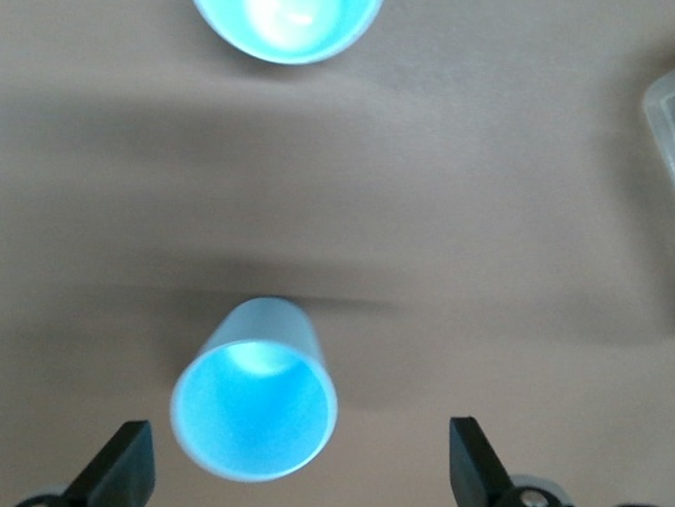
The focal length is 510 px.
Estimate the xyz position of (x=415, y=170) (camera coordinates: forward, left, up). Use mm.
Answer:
(295, -46, 49)

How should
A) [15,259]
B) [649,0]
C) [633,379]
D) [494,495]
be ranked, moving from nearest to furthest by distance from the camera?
[494,495] < [649,0] < [15,259] < [633,379]

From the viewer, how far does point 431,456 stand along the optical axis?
353mm

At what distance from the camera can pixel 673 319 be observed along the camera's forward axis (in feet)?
1.080

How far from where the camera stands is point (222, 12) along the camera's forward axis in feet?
0.757

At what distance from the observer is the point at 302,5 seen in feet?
0.862

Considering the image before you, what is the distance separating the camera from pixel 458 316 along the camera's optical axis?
32.3 cm

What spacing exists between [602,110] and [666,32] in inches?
2.06

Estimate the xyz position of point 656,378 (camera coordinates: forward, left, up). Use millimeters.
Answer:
(342, -216, -85)

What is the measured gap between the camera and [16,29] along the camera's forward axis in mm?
264

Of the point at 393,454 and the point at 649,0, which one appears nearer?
the point at 649,0

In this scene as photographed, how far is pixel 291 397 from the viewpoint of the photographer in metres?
0.304

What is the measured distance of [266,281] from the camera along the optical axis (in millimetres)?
312

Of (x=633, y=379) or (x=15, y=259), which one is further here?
(x=633, y=379)

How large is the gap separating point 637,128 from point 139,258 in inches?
12.02

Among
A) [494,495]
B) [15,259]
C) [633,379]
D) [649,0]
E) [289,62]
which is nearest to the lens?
[494,495]

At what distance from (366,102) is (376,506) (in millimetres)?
277

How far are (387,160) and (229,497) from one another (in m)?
0.256

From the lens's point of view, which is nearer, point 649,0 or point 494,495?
point 494,495

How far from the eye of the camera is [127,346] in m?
0.320

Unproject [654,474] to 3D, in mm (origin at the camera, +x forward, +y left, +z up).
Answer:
(365, -229, -160)

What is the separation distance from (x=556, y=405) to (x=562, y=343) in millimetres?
47

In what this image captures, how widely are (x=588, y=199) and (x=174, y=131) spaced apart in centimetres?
24.7
